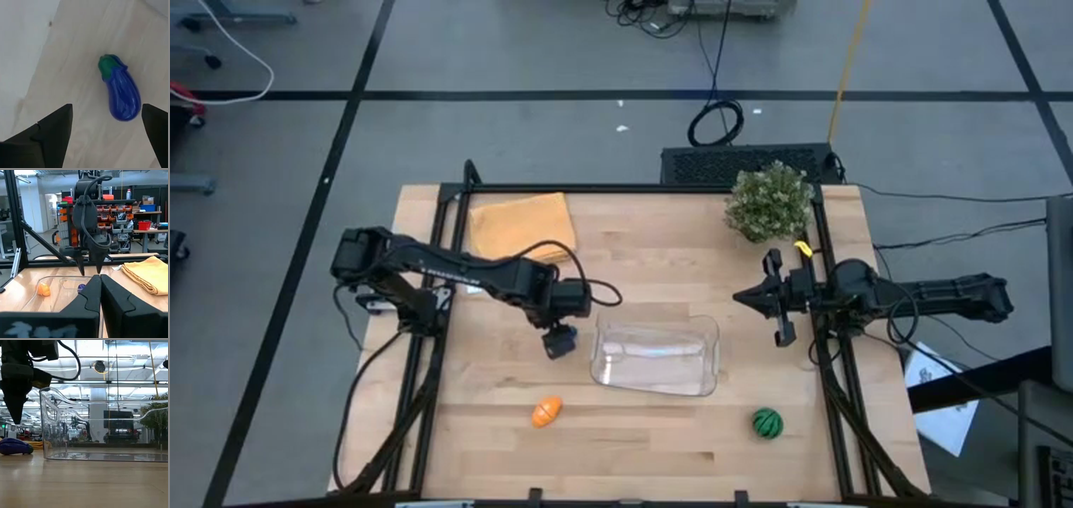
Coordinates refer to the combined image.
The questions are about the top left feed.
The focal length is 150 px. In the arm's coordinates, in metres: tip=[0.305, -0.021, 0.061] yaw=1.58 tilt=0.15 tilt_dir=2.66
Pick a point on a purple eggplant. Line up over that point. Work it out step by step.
Purple eggplant: pixel (120, 93)
Where the gripper would land: (99, 88)
Offset right in the picture ≈ 0.020 m
Offset up in the picture ≈ -0.001 m
Picture right, in the arm's axes = (cos(yaw), sin(yaw)) = (cos(1.58), sin(1.58)) = (-0.009, 1.000)
Picture up, in the arm's axes = (-sin(yaw), cos(yaw)) = (-1.000, -0.009)
Move = offset right × picture right + offset up × picture up = 0.020 × (-0.009, 1.000) + (-0.001) × (-1.000, -0.009) = (0.001, 0.020) m
Goal = tip + move = (0.305, -0.021) + (0.001, 0.020) = (0.306, -0.001) m
Distance to move = √(0.001² + 0.020²) = 0.02002 m
Already lined up (within 0.02 m)? 0.02002 ≥ 0.02, so no
